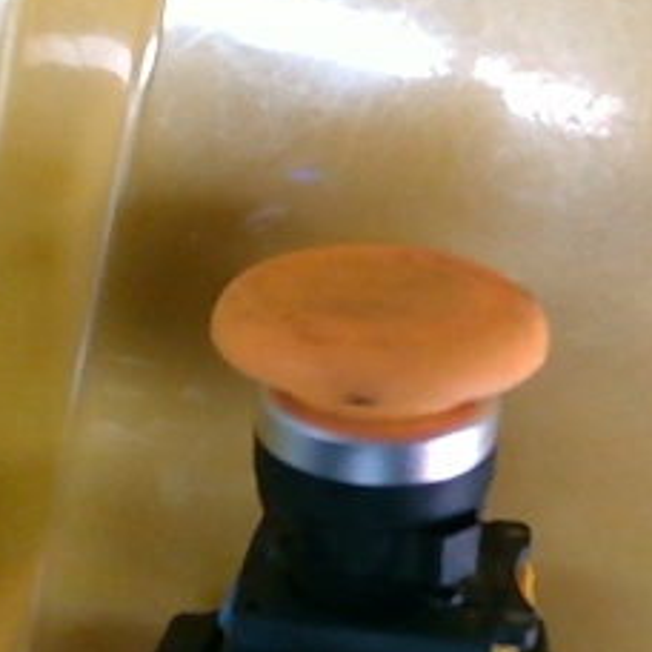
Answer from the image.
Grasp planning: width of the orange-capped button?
38 mm, roughly.
